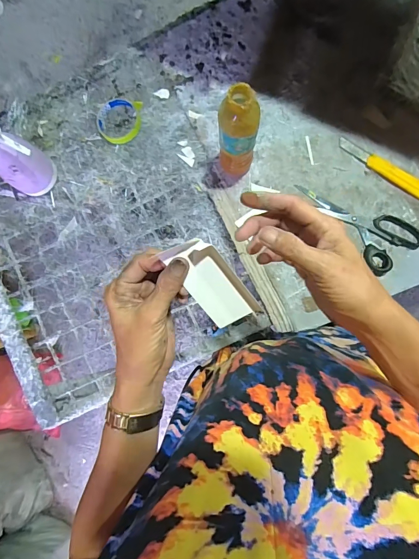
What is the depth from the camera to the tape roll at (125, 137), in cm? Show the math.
Opposite edges: (119, 98), (119, 145)
Real size parallel to the image plane: about 9.2 cm
Size in the image = 145 - 98 = 47 px
Focal length: about 350 px
Depth = focal length * real size / size in the image = 350 * 9.2 / 47 = 68.5 cm
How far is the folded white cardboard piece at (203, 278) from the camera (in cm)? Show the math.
Opposite edges: (178, 244), (242, 318)
Real size parallel to the image plane: about 9.0 cm
Size in the image = sqrt((242 - 178)^2 + (318 - 244)^2) = 98 px
Depth = focal length * real size / size in the image = 350 * 9.0 / 98 = 32.1 cm
